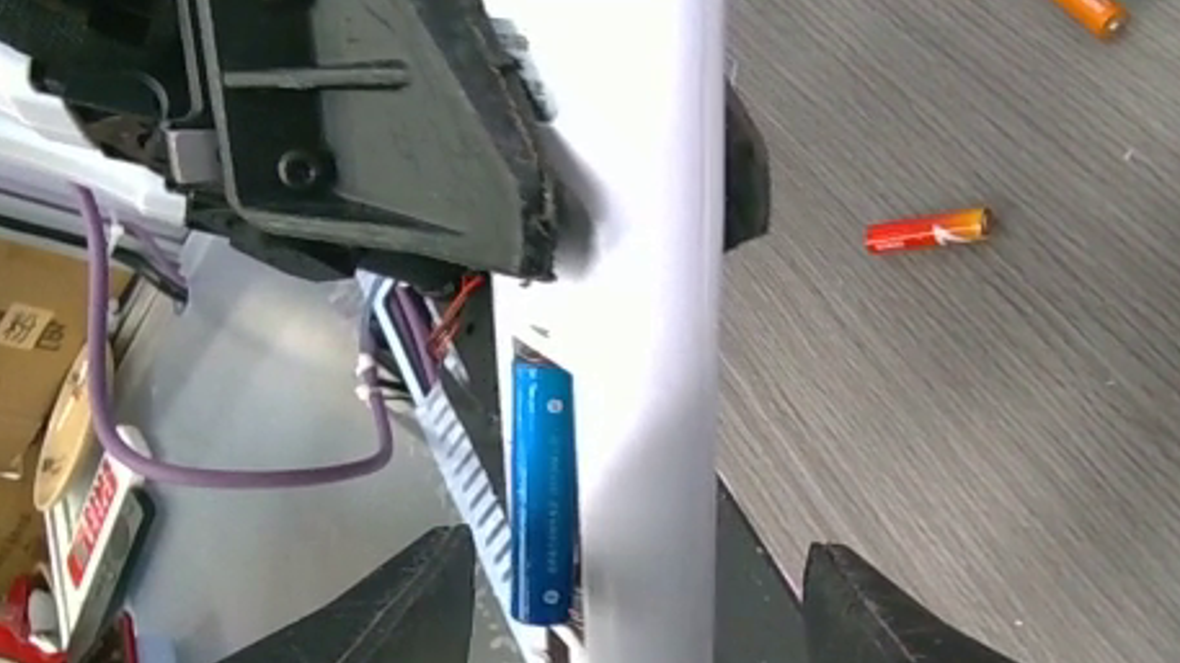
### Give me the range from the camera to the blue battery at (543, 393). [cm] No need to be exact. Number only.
15

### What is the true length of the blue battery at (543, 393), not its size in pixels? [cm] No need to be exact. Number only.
4

